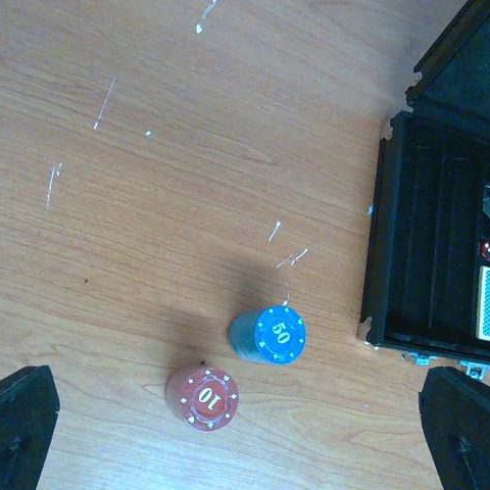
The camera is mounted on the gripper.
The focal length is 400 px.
If the silver latch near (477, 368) were pushed farther away from the gripper in the camera view, which side of the gripper would it end up on, right or left? right
If the silver latch were pushed farther away from the gripper in the camera view, which side of the gripper would it end up on, left or right? right
